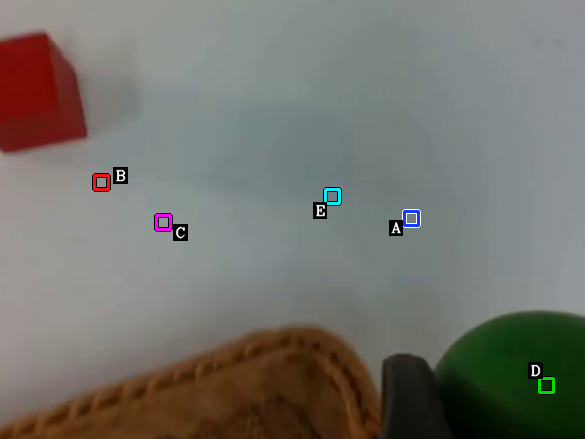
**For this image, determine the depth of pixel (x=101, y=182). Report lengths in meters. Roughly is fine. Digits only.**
0.39

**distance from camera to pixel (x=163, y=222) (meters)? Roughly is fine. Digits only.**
0.39

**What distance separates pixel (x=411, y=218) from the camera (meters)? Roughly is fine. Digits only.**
0.39

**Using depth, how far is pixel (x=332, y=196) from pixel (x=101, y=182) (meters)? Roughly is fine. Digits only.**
0.14

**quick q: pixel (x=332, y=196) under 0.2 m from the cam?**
No

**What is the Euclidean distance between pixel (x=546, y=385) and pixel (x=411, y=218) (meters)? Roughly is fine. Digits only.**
0.28

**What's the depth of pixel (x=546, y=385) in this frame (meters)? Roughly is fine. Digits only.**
0.11

